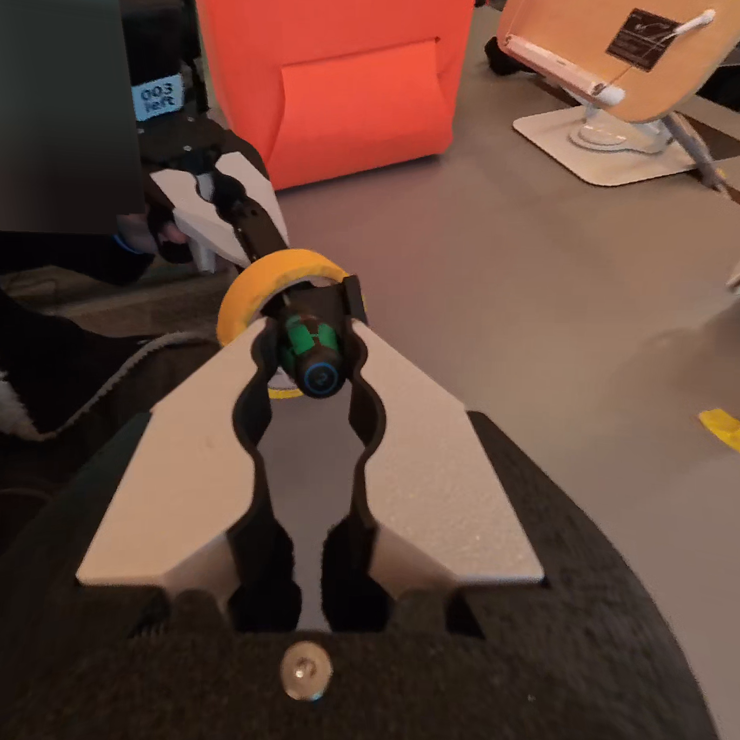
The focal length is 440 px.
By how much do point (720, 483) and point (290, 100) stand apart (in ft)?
1.76

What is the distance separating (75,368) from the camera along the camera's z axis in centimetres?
38.2

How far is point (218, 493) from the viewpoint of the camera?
73mm

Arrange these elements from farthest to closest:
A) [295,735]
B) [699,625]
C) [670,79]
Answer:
[670,79]
[699,625]
[295,735]

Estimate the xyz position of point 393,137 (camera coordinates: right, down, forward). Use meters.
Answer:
(0.024, -0.299, 0.571)

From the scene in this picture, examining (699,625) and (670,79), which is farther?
(670,79)

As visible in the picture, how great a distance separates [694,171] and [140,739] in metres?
0.76

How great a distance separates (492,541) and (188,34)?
267.1 cm

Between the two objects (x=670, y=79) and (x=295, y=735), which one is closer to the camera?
(x=295, y=735)

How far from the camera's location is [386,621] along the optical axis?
0.27m

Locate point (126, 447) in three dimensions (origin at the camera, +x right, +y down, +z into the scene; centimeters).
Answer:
(-4.8, 1.5, 8.0)

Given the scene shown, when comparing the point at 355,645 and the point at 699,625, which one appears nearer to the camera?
the point at 355,645

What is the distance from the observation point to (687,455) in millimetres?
347

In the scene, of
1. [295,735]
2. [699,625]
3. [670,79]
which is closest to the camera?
[295,735]

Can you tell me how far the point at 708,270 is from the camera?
0.48 metres

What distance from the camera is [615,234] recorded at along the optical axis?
524 mm

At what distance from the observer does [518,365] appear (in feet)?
1.31

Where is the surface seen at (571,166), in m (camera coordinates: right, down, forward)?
(0.257, -0.269, 0.620)

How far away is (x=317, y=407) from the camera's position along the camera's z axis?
1.208 ft

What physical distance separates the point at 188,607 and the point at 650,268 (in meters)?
0.54

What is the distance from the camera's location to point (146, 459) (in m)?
0.08

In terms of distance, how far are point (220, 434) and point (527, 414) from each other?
12.66 inches

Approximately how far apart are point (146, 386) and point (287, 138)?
340 mm
